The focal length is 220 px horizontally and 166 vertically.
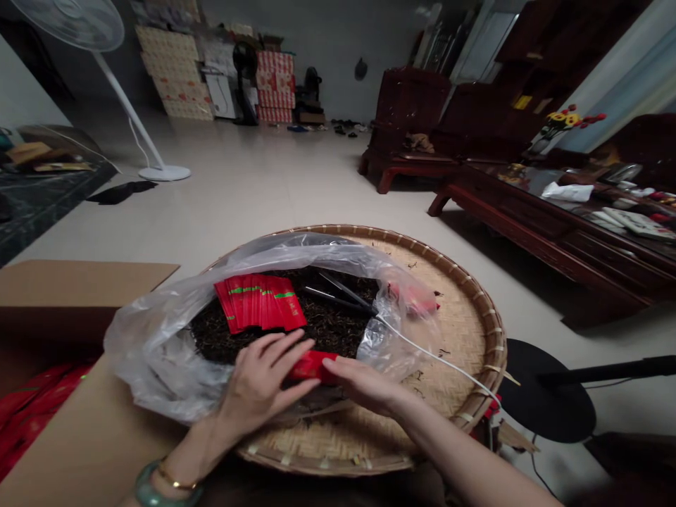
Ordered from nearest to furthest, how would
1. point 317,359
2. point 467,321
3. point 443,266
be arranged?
1. point 317,359
2. point 467,321
3. point 443,266

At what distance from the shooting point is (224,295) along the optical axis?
392 mm

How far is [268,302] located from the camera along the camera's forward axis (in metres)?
0.41

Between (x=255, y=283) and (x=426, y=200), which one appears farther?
(x=426, y=200)

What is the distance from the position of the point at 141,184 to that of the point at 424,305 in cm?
205.9

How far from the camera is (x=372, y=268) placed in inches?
17.30

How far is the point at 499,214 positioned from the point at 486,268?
0.44m

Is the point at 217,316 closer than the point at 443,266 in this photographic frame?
Yes

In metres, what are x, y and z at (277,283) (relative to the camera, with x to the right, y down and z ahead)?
(-0.121, 0.080, 0.447)

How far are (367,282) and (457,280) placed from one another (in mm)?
293

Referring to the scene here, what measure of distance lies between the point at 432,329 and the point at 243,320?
0.35 m

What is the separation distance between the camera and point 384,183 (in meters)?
1.92

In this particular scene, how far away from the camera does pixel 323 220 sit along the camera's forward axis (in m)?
1.47

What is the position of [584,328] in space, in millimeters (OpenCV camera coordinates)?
(1213, 490, 1037)

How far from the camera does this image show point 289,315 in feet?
1.37

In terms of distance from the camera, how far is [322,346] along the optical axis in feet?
1.38

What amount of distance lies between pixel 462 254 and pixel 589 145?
2.25 meters

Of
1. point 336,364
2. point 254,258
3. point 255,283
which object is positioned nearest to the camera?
point 336,364

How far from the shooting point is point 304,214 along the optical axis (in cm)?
150.4

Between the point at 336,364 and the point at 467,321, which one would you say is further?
the point at 467,321

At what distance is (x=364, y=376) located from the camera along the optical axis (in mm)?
273

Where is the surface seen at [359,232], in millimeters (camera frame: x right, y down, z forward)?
(72, -92, 726)

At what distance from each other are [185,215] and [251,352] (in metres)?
1.49
